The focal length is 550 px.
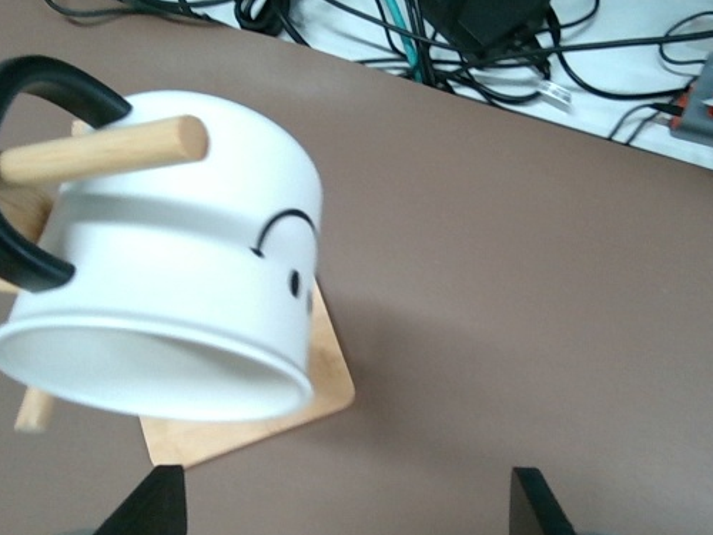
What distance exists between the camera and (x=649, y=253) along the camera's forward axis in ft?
1.436

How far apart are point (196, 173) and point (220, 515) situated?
0.335m

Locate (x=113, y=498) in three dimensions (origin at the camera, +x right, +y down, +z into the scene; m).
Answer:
(-0.184, 0.175, 0.419)

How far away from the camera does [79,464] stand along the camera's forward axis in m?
0.427

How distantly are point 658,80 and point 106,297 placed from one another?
1.672ft

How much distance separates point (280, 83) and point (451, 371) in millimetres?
291

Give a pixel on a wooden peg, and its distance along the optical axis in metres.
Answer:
(107, 151), 0.123 metres

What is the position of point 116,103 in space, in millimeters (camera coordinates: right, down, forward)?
(-71, -49, 169)

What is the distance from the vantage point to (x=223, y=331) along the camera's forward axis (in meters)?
0.144

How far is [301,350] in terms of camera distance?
17.1 centimetres

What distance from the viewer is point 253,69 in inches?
19.83

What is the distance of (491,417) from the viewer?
1.359 ft

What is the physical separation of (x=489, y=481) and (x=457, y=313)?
0.130m

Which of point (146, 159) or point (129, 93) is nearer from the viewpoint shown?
point (146, 159)

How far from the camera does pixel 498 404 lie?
1.366 feet

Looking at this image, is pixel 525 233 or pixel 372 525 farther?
pixel 525 233

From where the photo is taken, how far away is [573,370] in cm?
41.9
